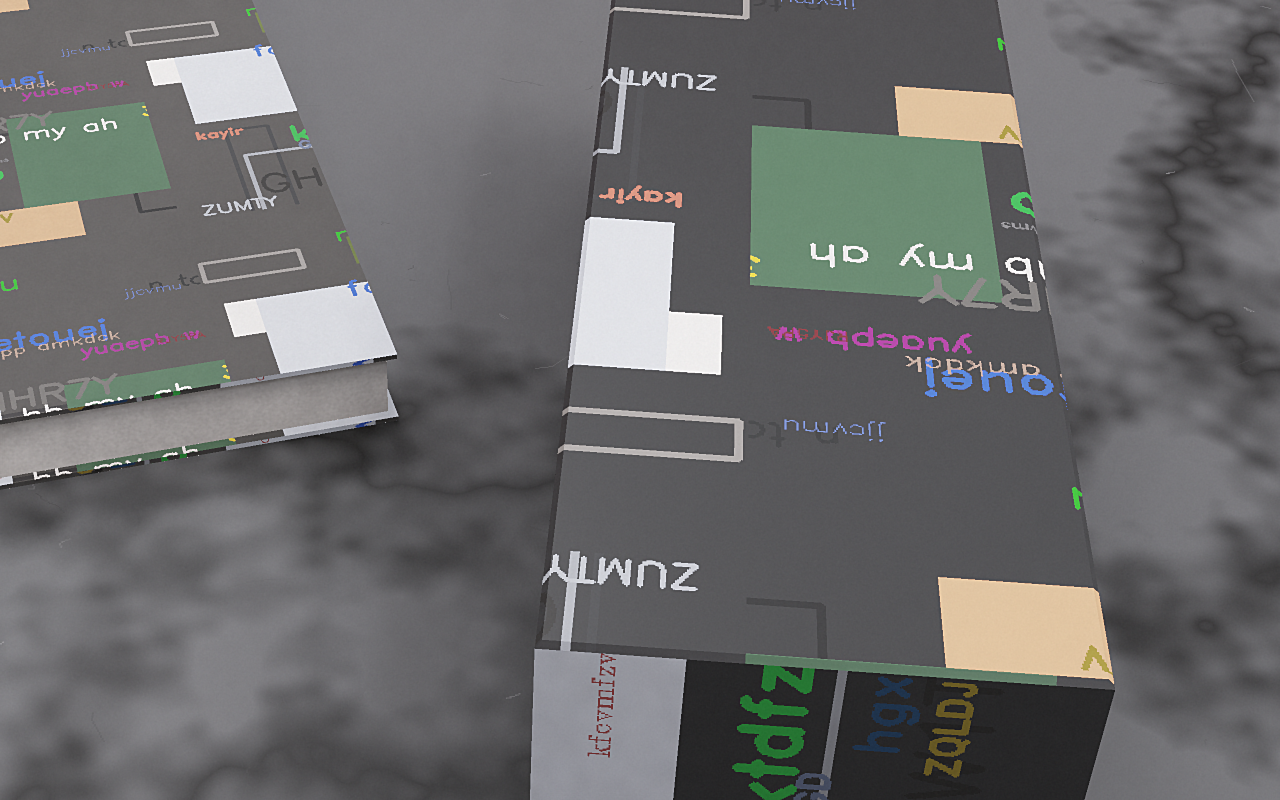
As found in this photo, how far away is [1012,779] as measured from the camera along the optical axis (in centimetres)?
26.7

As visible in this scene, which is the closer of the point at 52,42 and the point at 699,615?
the point at 699,615

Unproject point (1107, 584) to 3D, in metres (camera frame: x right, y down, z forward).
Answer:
(0.082, 0.032, 0.375)

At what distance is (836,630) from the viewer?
260 millimetres

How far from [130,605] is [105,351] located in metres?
0.052

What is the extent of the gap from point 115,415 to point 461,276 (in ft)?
0.277

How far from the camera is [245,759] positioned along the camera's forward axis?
333 millimetres

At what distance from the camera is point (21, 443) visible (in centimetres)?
37.6

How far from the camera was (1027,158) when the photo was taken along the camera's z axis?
0.481m

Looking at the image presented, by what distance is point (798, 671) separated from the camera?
25.6 centimetres

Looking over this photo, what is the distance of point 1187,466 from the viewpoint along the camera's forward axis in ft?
1.315

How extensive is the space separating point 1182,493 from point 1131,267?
2.82 inches

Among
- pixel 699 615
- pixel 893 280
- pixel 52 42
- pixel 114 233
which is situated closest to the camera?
pixel 699 615

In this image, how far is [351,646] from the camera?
13.91 inches

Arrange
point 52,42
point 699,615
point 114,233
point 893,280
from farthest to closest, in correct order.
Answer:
point 52,42
point 114,233
point 893,280
point 699,615

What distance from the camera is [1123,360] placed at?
42.5cm

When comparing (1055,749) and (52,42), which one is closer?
(1055,749)

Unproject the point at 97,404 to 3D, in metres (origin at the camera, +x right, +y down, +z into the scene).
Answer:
(-0.095, 0.001, 0.374)

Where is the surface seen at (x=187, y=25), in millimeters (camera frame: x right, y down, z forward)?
(-101, -83, 476)

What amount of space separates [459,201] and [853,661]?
0.222 metres

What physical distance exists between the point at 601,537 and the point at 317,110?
0.774 feet

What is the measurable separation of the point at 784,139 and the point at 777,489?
8.6 cm

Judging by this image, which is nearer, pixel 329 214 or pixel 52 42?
pixel 329 214
